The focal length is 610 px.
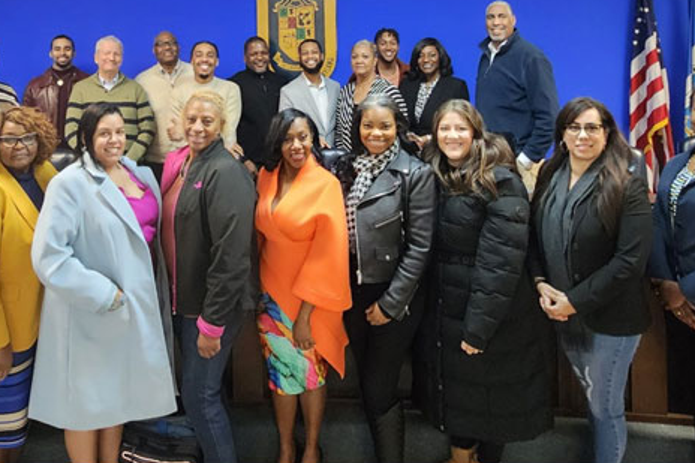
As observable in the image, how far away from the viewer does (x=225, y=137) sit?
3504 mm

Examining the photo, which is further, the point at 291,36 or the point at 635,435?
the point at 291,36

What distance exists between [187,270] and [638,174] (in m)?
1.61

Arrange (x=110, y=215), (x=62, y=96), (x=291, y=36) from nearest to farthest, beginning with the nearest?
(x=110, y=215) < (x=62, y=96) < (x=291, y=36)

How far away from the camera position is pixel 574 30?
4964mm

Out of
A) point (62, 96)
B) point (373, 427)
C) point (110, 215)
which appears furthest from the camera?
point (62, 96)

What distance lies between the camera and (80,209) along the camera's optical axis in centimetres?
191

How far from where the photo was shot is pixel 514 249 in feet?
6.70

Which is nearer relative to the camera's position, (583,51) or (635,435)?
(635,435)

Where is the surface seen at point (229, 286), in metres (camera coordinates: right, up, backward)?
(-0.39, -0.18, -2.01)

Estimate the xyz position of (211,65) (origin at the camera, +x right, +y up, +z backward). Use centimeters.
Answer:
(-82, 101, -359)

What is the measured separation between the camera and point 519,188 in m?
2.08

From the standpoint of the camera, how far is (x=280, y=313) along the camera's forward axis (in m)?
2.21

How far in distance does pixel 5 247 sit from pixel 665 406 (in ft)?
8.57

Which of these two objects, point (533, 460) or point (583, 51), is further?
point (583, 51)

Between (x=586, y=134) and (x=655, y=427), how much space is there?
53.4 inches

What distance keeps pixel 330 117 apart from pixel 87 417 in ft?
7.13

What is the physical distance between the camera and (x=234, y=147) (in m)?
3.37

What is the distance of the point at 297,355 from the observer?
7.30 feet

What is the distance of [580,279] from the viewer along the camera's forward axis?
6.82 feet

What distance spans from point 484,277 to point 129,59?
13.1ft

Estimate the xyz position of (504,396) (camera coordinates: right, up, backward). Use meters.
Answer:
(0.54, -0.57, -2.18)

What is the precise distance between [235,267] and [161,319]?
0.37 meters
